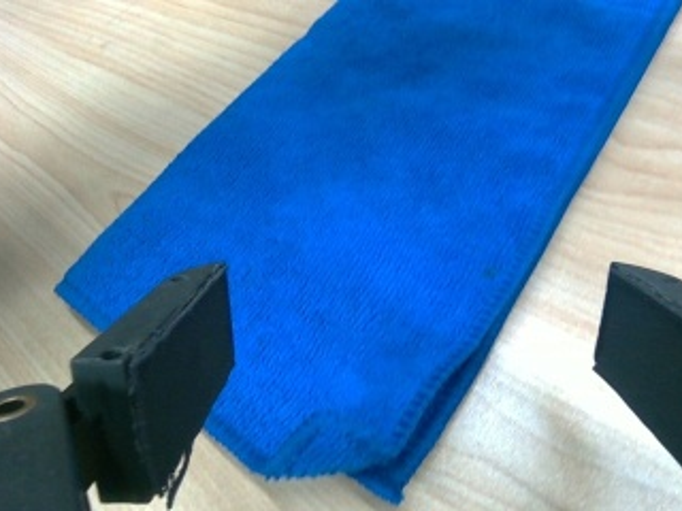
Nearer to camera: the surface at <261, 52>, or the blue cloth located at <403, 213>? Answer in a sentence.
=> Looking at the surface at <261, 52> and the blue cloth located at <403, 213>, the camera sits closer to the blue cloth located at <403, 213>.
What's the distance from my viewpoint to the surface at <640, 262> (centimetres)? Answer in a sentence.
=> The surface at <640, 262> appears at a camera distance of 14.0 cm.
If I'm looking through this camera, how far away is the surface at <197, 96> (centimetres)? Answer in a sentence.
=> From where the picture was taken, the surface at <197, 96> is about 24.2 cm away.
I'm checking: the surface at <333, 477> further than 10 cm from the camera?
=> Yes
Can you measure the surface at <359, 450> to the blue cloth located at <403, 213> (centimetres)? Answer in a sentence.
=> As the crow flies, the surface at <359, 450> to the blue cloth located at <403, 213> is 7.9 cm.
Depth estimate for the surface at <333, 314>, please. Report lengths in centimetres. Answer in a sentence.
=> The surface at <333, 314> lies at roughly 15.1 cm from the camera.
